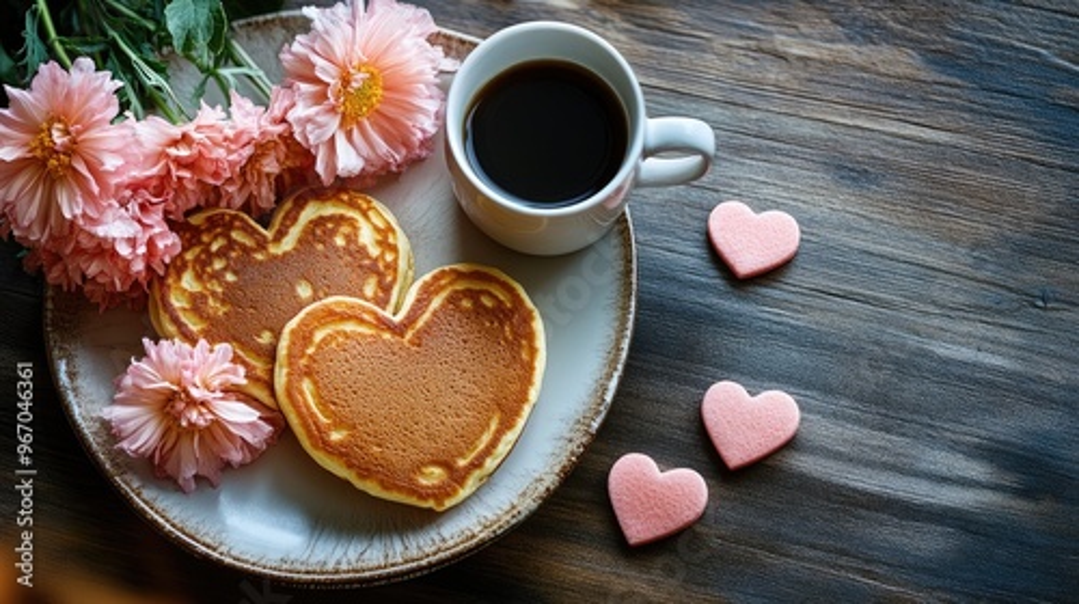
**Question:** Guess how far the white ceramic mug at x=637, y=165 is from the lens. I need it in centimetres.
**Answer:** 73.1 centimetres

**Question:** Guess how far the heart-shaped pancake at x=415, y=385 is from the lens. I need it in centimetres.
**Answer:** 75.2 centimetres

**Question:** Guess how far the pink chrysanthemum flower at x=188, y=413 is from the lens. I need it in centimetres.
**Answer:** 72.2 centimetres

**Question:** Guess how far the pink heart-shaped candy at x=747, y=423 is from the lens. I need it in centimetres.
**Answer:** 79.7 centimetres

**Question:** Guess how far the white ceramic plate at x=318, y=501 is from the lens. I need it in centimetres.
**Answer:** 75.6 centimetres

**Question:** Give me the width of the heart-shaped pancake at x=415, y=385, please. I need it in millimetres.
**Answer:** 112 millimetres

